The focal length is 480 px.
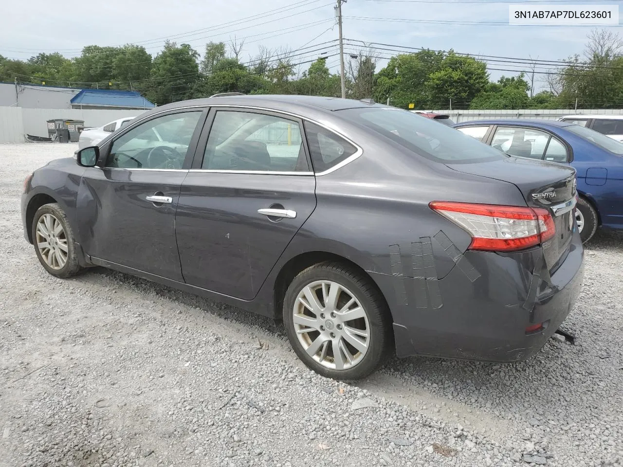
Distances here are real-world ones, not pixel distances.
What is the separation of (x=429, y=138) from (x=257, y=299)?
4.78 feet

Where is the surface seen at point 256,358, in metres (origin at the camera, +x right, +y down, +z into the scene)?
(-0.36, 0.81, 3.13)

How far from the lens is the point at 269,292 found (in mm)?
2957

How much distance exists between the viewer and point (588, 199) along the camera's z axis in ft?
18.2

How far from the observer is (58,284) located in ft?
14.3

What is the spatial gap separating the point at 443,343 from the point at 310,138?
1366 mm

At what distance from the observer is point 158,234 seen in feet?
11.2

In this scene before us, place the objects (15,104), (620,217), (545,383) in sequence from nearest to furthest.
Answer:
(545,383) → (620,217) → (15,104)

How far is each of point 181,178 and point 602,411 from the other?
9.42 ft

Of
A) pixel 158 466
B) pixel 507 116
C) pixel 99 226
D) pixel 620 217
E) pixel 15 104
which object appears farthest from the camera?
pixel 15 104

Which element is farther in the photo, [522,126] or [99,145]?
[522,126]

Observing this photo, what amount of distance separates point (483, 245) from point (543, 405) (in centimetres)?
107

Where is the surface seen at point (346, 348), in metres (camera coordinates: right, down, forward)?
(0.20, 0.65, 2.74)

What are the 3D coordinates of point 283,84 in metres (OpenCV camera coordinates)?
(-2.83, -14.77, 47.91)

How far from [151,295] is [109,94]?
57370 mm

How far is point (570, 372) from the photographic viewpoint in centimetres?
292

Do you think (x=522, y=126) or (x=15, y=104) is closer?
(x=522, y=126)

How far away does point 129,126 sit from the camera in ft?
12.6

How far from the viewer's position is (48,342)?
3.31 metres

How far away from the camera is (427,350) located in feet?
8.13

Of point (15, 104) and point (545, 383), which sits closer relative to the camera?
point (545, 383)

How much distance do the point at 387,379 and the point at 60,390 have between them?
74.6 inches

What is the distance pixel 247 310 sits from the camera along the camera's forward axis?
3.15 m
